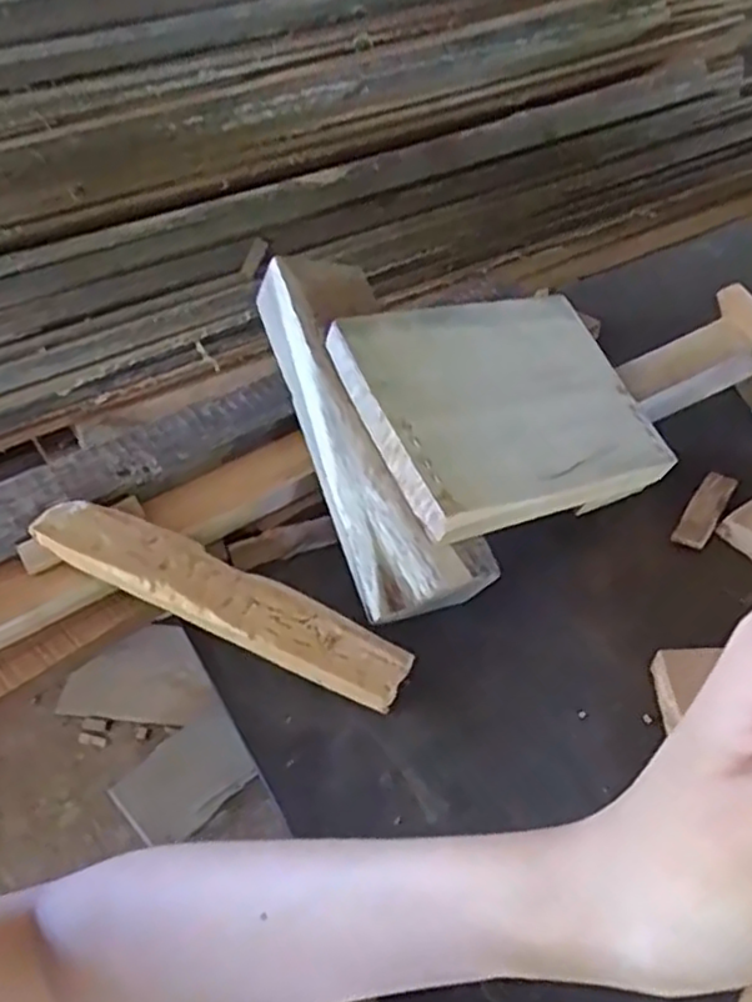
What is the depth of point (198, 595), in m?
0.40
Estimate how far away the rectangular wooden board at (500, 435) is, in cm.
45.4
